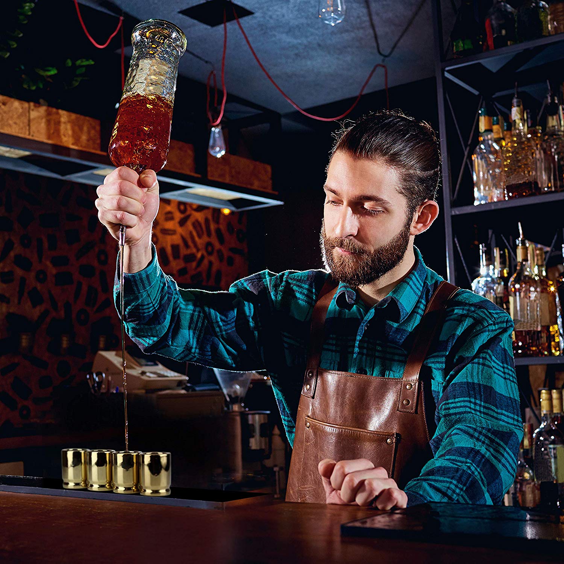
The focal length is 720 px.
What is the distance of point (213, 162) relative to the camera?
165 inches

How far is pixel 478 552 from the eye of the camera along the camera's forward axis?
2.11 ft

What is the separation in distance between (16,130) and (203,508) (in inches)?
99.8

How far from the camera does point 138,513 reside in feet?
2.84

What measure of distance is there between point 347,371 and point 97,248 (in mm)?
4390

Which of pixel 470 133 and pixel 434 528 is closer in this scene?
pixel 434 528

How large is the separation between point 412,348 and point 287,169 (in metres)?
5.13

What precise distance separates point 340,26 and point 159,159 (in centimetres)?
340

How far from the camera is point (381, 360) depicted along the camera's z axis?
4.90 feet

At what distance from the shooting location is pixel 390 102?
541cm

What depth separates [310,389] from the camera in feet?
4.97

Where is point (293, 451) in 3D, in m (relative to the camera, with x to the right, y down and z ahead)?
(0.02, 0.36, 1.53)

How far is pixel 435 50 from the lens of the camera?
245cm

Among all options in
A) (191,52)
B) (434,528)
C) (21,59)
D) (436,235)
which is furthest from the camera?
(436,235)

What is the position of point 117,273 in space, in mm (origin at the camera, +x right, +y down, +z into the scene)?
(-321, -17, 1408)

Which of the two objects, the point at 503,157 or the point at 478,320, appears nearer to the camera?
the point at 478,320

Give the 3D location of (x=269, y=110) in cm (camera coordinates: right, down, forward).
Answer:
(-10, -138, 581)

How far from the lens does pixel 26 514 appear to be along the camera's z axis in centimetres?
88

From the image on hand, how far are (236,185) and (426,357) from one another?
297 cm

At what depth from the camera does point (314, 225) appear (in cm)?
639

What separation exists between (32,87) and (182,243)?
9.71ft

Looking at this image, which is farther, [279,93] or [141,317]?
[279,93]

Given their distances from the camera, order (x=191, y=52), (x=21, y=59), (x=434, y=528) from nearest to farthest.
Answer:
(x=434, y=528) → (x=21, y=59) → (x=191, y=52)
